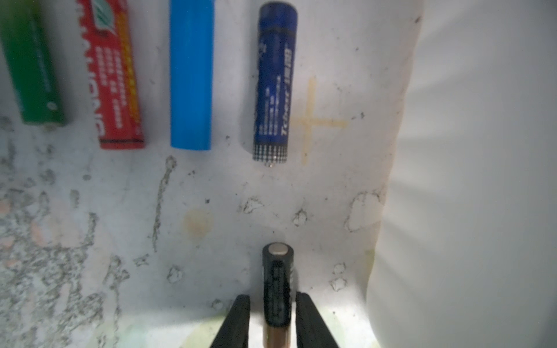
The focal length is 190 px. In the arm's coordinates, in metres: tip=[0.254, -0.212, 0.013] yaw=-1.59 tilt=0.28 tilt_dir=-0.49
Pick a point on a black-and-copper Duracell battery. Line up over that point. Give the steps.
Black-and-copper Duracell battery: pixel (277, 251)
Going straight down, the gripper lands at: (273, 294)
Gap right in the image ≈ 0.001 m
Gap up in the image ≈ 0.026 m
Image right, in the arm's axes = (cos(yaw), sin(yaw)) = (cos(-1.59), sin(-1.59)) = (-0.019, -1.000)
Image up, in the arm's axes = (-sin(yaw), cos(yaw)) = (1.000, -0.019)
Move = gap right · image right + gap up · image up = 0.001 · (-0.019, -1.000) + 0.026 · (1.000, -0.019) = (0.026, -0.001) m
Target = tip + move = (0.254, -0.212) + (0.026, -0.001) = (0.280, -0.213) m
Length of the move = √(0.026² + (-0.001)²) = 0.026 m
Already lined up (within 0.02 m)? 0.026 ≥ 0.02, so no
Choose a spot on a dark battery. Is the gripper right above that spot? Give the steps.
Dark battery: pixel (277, 13)
Going straight down, the gripper lands at: (273, 294)
Gap right in the image ≈ 0.000 m
Gap up in the image ≈ 0.105 m
Image right, in the arm's axes = (cos(yaw), sin(yaw)) = (cos(-1.59), sin(-1.59)) = (-0.019, -1.000)
Image up, in the arm's axes = (-sin(yaw), cos(yaw)) = (1.000, -0.019)
Move = gap right · image right + gap up · image up = 0.000 · (-0.019, -1.000) + 0.105 · (1.000, -0.019) = (0.105, -0.002) m
Target = tip + move = (0.254, -0.212) + (0.105, -0.002) = (0.359, -0.214) m
Length of the move = √(0.105² + (-0.002)²) = 0.105 m
Lined up (within 0.02 m)? 0.105 ≥ 0.02, so no
